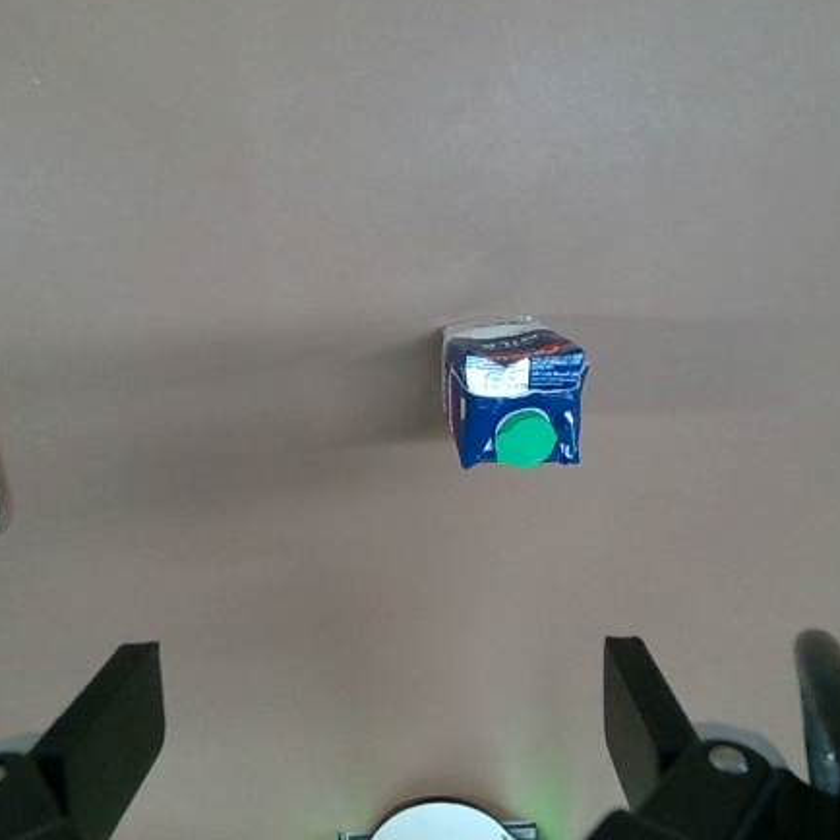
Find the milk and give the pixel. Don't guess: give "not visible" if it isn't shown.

(515,401)

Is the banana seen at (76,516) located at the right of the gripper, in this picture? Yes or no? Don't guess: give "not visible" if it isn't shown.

not visible

